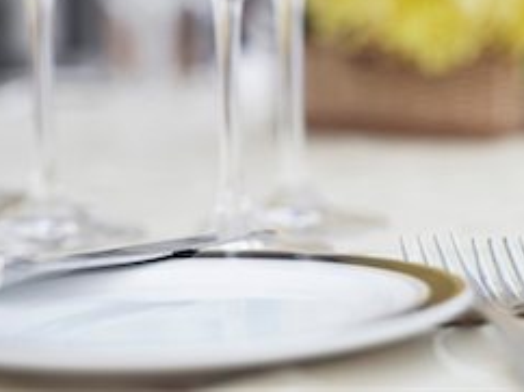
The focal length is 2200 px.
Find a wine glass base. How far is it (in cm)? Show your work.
Position in the image: (317, 217)
Edge pixels: (258, 213), (386, 224)
Span in the image = √((386 − 258)² + (224 − 213)²) = 128 px
True span ≈ 5.7 cm
Depth = focal length × true span / span in the image = 2200 × 5.7 / 128 = 98.0 cm
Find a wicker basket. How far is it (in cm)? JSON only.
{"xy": [486, 94], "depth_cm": 128.0}
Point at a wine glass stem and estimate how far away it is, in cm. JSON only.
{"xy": [228, 98], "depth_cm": 87.6}
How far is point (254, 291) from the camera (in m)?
0.744
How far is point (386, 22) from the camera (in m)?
1.240
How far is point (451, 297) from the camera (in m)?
0.709
